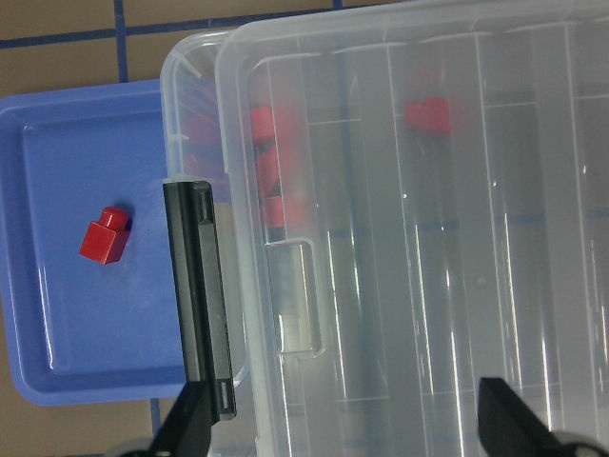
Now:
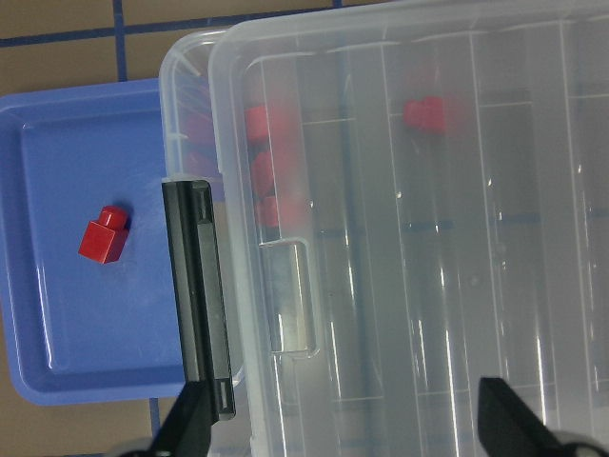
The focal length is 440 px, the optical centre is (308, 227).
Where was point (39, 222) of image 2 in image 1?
[40, 223]
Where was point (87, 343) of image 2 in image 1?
[88, 344]
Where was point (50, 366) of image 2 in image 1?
[51, 366]
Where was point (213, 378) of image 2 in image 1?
[214, 378]
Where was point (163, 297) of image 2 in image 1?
[165, 298]
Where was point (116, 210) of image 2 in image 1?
[117, 211]
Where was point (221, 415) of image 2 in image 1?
[222, 415]
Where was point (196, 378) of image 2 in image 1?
[197, 378]
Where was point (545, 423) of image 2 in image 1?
[550, 423]
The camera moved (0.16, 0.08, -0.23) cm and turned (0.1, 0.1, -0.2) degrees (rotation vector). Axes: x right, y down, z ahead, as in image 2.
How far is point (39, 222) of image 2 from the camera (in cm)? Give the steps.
Same point in image 1: (40, 223)
Lens distortion: small
With the camera's turn undone = (40, 223) rotated by (-0.1, -0.1, 0.2) degrees = (39, 223)
Disparity in y = 223 - 222 = 1 px, too small to triangulate
Depth by eye ≈ 48.9 cm
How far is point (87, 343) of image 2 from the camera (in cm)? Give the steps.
Same point in image 1: (88, 344)
Lens distortion: small
With the camera's turn undone = (88, 344) rotated by (-0.1, -0.1, 0.2) degrees = (87, 344)
Disparity in y = 344 - 343 = 1 px, too small to triangulate
Depth by eye ≈ 49.4 cm
